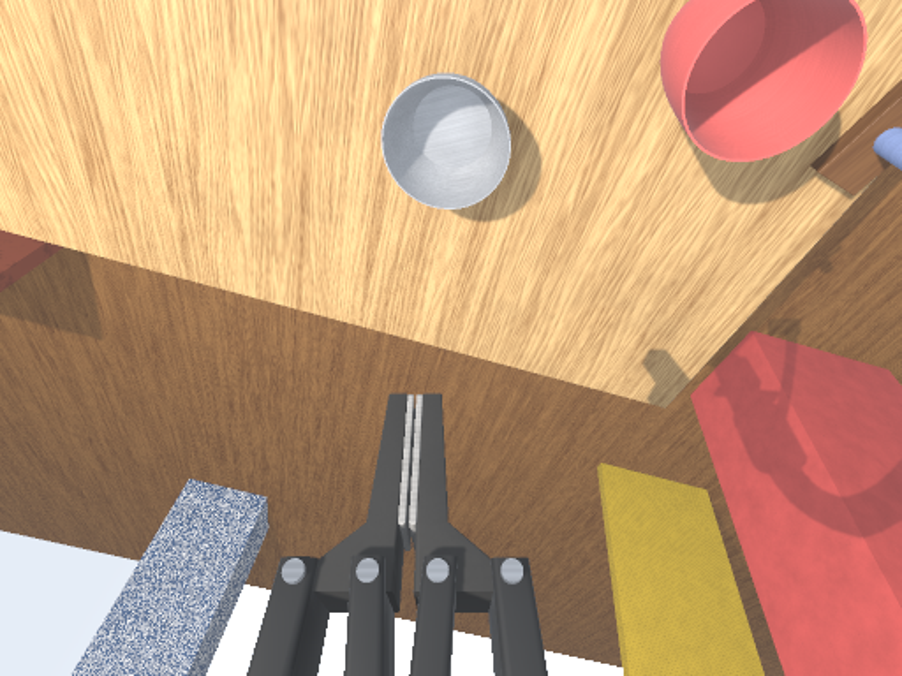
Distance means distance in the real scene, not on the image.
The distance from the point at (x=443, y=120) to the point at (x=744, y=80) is 20.2 cm.
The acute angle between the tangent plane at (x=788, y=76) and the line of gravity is 6°.
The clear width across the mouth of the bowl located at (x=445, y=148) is 8.8 cm.
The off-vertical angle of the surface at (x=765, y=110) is 4°.
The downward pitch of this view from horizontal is 48°.
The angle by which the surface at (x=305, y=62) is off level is 0°.
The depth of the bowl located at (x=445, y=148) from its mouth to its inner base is 4.1 cm.
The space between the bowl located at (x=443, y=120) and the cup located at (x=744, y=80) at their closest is 9.5 cm.
